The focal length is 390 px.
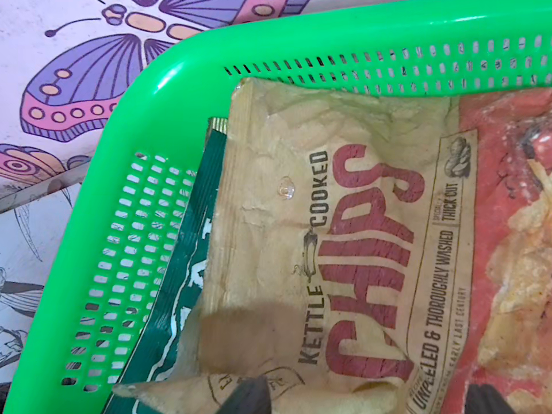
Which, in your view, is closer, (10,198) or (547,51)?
(547,51)

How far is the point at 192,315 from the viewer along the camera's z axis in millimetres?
232

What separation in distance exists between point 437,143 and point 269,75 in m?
0.105

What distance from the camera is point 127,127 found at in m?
0.263

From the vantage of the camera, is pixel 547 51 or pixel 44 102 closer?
pixel 547 51

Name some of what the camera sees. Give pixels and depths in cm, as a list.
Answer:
- dark green bag (168, 324): 26.1 cm

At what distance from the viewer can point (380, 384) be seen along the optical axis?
6.52 inches

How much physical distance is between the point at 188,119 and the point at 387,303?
0.560 feet

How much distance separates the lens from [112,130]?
0.262m

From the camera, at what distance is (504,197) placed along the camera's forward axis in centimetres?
16.5

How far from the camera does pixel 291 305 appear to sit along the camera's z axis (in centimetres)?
20.6

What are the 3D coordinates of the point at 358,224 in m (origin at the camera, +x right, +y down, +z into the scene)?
(0.044, 0.009, 0.199)

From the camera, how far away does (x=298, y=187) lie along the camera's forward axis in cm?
21.9

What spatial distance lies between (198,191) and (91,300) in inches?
3.16

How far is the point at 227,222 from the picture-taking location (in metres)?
0.231

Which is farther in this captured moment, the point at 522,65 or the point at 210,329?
the point at 210,329

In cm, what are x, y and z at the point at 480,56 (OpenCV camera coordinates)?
(10.0, -7.0, 17.1)

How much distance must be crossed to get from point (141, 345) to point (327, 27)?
0.663ft
